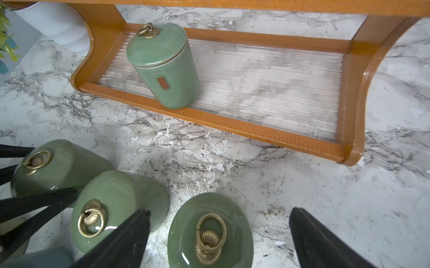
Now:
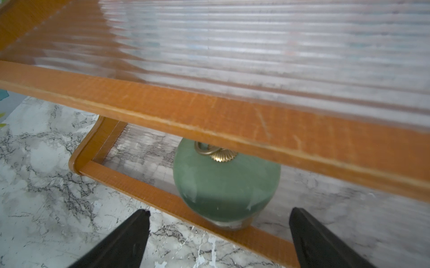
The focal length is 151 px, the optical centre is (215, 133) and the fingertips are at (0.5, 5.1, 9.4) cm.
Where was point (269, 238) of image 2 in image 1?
[197, 112]
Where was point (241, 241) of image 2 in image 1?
[180, 113]
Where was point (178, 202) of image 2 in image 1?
[144, 99]
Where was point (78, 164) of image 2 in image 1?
[77, 82]
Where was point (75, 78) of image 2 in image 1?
out of view
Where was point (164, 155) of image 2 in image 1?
[140, 79]
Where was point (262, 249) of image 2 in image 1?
[192, 116]
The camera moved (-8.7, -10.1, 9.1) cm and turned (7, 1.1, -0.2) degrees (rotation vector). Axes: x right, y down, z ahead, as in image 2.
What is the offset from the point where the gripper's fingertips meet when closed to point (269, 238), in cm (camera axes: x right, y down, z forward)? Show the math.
Same point in image 1: (197, 112)
Lens distortion: small, but non-square pixels can throw off triangulation
Estimated depth ≈ 15.3 cm
Right of the camera ≈ 5.4 cm
Down from the camera ≈ 10.0 cm
From the fingertips = (right, down, depth) − fingertips = (5.4, 10.0, 15.3) − (0.5, 5.1, 9.4) = (4.9, 4.9, 5.9) cm
Between the fingers? no
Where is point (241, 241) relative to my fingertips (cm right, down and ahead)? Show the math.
Same point in image 1: (180, 113)
Lens distortion: small, but non-square pixels can throw off triangulation
Estimated depth ≈ 15.2 cm
Right of the camera ≈ 2.6 cm
Down from the camera ≈ 10.3 cm
From the fingertips = (right, down, depth) − fingertips = (2.6, 10.3, 15.2) − (0.5, 5.1, 9.4) = (2.1, 5.2, 5.8) cm
Between the fingers? no
